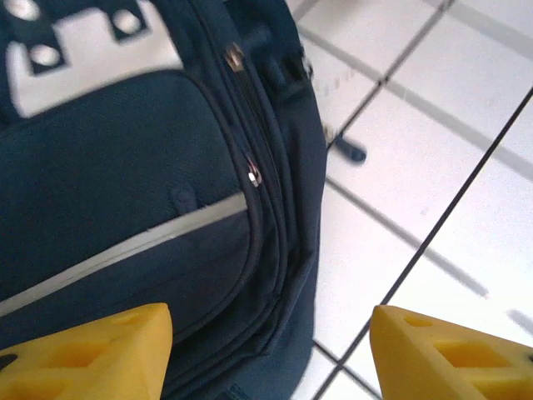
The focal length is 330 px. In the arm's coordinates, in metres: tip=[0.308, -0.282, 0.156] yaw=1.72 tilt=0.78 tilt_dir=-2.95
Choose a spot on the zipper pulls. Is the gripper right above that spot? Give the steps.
Zipper pulls: pixel (254, 172)
Going straight down, the gripper lands at: (274, 316)
Gap right in the picture: about -0.011 m
Gap up in the picture: about 0.080 m
Picture right, in the arm's axes = (cos(yaw), sin(yaw)) = (cos(1.72), sin(1.72)) = (-0.149, 0.989)
Picture up, in the arm's axes = (-sin(yaw), cos(yaw)) = (-0.989, -0.149)
Move = gap right * picture right + gap up * picture up = -0.011 * (-0.149, 0.989) + 0.080 * (-0.989, -0.149) = (-0.077, -0.023) m
New position = tip + move = (0.308, -0.282) + (-0.077, -0.023) = (0.231, -0.305) m
Distance to move = sqrt((-0.077)^2 + (-0.023)^2) = 0.080 m
Lined up (within 0.02 m)? 0.080 >= 0.02, so no
